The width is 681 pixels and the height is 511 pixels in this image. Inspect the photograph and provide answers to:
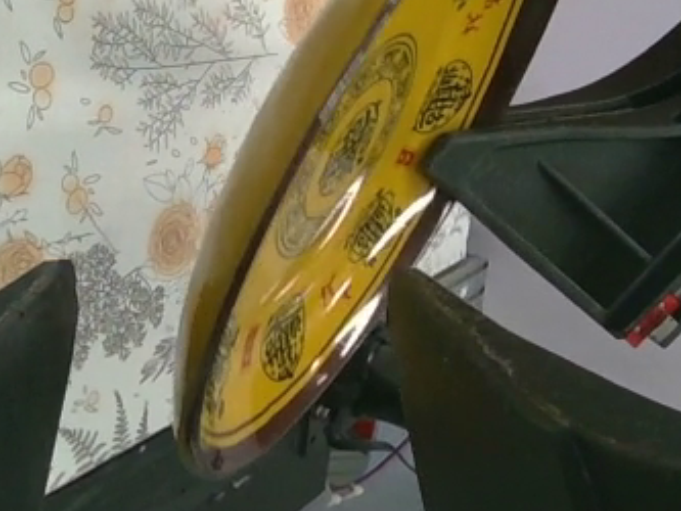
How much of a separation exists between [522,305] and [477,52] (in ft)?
2.398

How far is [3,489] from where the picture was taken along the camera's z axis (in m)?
0.106

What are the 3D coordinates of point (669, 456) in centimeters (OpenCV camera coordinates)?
(2.5, 1.5, 6.6)

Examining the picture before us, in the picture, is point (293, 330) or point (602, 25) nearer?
point (293, 330)

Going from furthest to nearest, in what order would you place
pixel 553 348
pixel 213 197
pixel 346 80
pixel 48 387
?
pixel 553 348, pixel 213 197, pixel 48 387, pixel 346 80

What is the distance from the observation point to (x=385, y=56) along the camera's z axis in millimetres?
173

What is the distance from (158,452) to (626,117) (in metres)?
0.314

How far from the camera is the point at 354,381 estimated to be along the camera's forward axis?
64.8 cm

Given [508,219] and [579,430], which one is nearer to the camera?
[579,430]

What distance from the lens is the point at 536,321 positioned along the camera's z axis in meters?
0.915

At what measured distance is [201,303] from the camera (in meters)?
0.113

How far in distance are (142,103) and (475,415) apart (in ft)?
1.017

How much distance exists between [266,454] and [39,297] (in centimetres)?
45.9

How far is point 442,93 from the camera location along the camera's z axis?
0.214m

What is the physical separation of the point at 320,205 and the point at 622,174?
0.365ft

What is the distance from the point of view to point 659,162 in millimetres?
255

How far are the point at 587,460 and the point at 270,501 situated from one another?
0.537 metres

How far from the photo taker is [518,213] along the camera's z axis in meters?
0.245

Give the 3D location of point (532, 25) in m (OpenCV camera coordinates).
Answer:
(0.051, -0.061, 0.215)

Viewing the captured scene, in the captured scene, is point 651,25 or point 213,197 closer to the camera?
point 213,197

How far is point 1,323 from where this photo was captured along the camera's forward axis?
105 millimetres

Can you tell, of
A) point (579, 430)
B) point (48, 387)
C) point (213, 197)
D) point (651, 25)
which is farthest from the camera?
point (651, 25)

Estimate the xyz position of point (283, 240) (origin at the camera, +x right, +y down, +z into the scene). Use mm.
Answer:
(-13, -3, 174)
